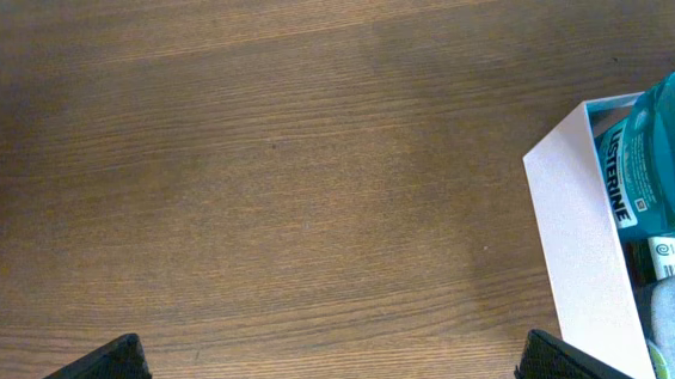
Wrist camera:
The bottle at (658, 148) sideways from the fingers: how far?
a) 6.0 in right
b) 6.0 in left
a)
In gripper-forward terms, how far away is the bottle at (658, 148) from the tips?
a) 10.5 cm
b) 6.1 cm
a)
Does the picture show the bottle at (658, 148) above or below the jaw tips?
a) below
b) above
b)
